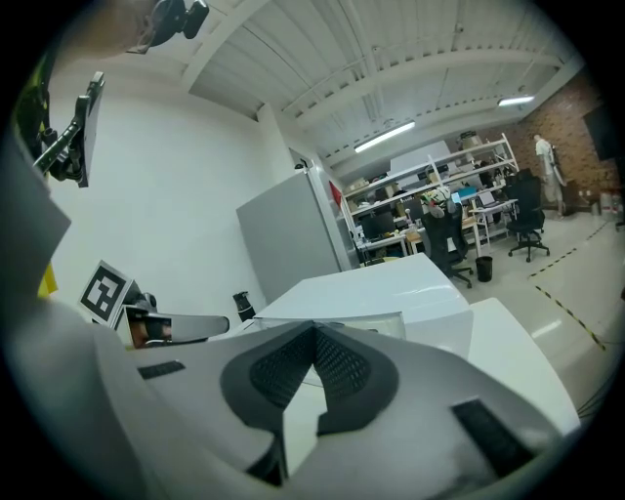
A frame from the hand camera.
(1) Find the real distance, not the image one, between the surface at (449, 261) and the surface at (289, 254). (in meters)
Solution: approx 1.93 meters
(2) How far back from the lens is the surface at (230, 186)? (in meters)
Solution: Somewhere near 0.96 meters.
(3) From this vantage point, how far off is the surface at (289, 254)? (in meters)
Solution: I'd estimate 0.75 meters.
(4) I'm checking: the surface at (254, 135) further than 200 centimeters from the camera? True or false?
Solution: false
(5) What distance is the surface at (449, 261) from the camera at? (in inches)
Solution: About 57 inches from the camera.
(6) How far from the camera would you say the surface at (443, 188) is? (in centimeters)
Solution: Depth: 125 centimeters.
